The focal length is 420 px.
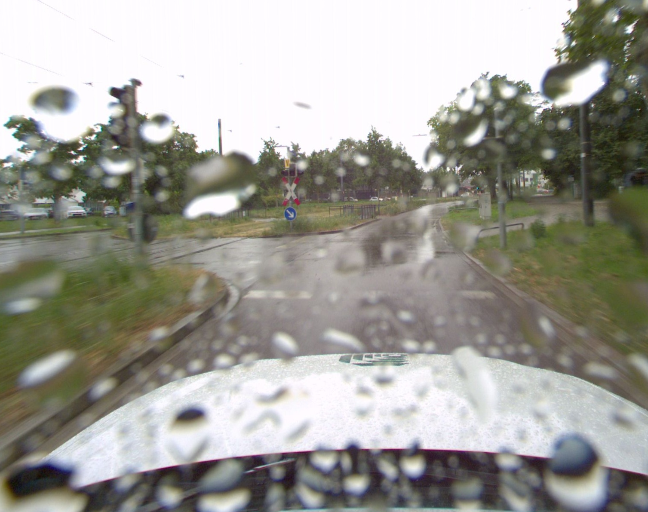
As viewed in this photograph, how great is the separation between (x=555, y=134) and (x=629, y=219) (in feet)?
76.7

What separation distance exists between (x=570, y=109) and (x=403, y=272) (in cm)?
3293

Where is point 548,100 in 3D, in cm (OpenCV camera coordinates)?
(2044, -1386, 3447)

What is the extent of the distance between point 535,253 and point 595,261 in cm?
163

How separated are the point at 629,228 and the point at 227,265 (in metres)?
9.47

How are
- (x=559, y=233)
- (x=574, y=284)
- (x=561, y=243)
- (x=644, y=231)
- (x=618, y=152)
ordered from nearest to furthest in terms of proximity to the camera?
(x=574, y=284), (x=644, y=231), (x=561, y=243), (x=559, y=233), (x=618, y=152)

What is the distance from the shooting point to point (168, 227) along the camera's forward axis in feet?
74.6

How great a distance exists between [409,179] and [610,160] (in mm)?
23691

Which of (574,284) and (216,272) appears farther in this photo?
(216,272)

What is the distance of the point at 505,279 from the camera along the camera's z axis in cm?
711

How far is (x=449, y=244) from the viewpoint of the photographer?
1268 cm

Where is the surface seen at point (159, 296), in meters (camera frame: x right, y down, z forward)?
(-2.08, 0.47, 5.76)

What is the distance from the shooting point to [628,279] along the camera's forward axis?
18.7ft

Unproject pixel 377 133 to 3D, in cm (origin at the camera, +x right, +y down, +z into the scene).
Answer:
(483, -1063, 3543)

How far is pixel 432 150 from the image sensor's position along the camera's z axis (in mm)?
55674

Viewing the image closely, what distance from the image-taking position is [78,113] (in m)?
32.7

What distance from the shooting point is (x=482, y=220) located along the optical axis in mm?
19144

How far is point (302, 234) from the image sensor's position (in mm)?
17739

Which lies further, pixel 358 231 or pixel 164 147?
pixel 164 147

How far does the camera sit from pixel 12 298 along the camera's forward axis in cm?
508

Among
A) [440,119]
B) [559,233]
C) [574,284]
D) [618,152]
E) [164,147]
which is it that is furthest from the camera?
[440,119]

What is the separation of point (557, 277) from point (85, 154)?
41.3 metres

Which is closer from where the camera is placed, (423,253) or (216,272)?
(216,272)
